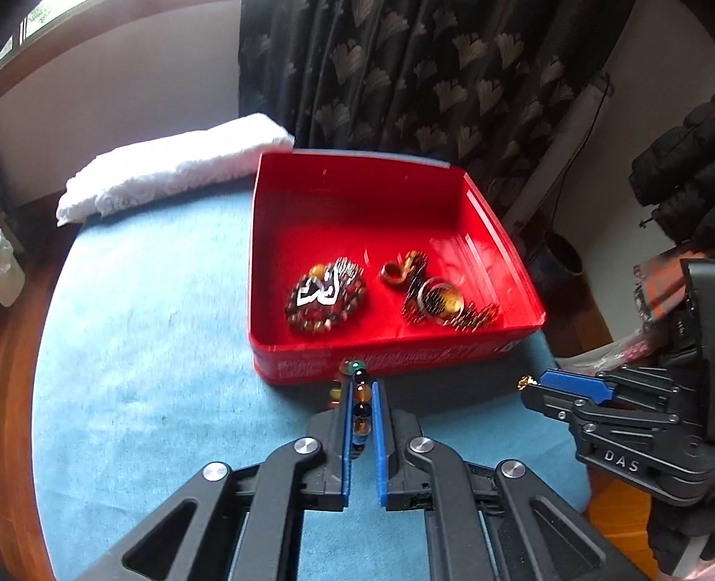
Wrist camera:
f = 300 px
farther target (the red box @ (391, 357), the dark curtain @ (410, 65)): The dark curtain
farther target (the round blue-covered table @ (145, 345), point (454, 327)): Point (454, 327)
farther target (point (121, 261), the folded white towel @ (169, 172)): The folded white towel @ (169, 172)
farther target (point (278, 250), point (266, 69)): Point (266, 69)
farther target (point (566, 140), point (517, 403)): Point (566, 140)
point (344, 313) camera depth: 26cm
the folded white towel @ (169, 172) to the dark curtain @ (410, 65) dist: 76cm
